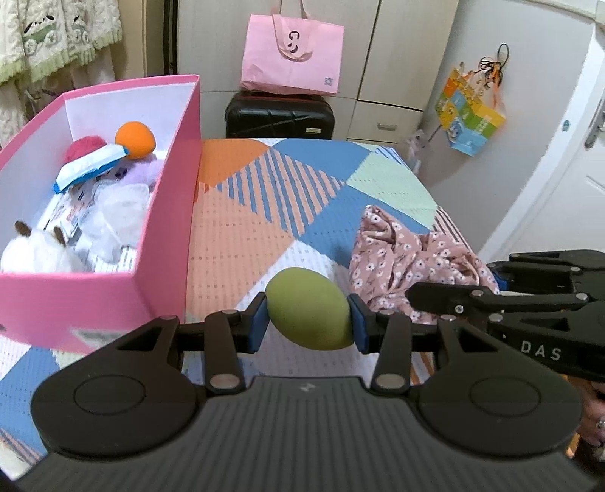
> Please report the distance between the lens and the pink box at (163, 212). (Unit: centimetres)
roughly 14.8cm
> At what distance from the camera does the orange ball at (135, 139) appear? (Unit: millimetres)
roughly 234mm
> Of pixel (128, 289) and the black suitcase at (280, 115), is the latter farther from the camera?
yes
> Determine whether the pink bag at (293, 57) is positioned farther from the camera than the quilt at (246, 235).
yes
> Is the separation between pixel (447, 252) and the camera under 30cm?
yes
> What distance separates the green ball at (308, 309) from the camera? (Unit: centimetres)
roughly 13.3cm
